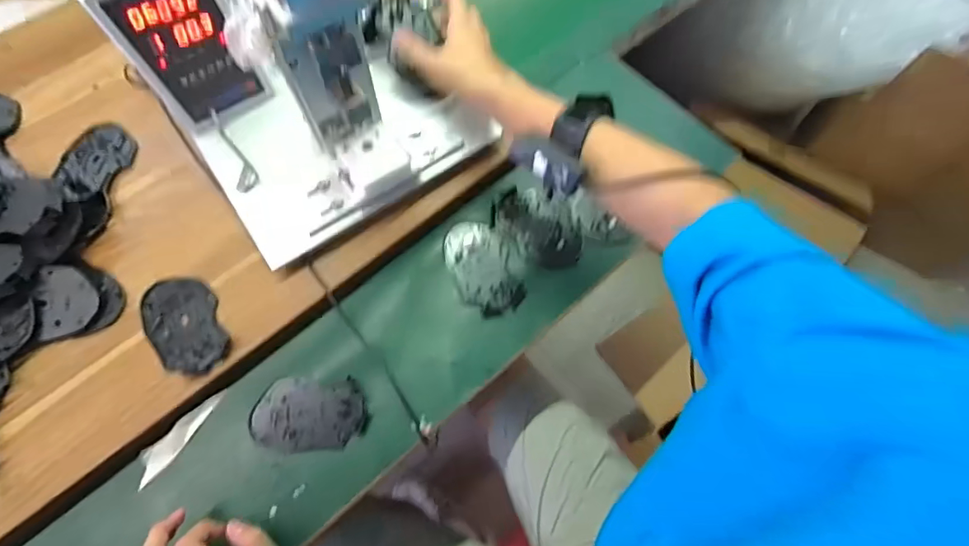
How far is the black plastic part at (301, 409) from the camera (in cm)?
50.4
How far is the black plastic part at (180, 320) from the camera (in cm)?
51.1
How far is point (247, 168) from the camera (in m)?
0.54
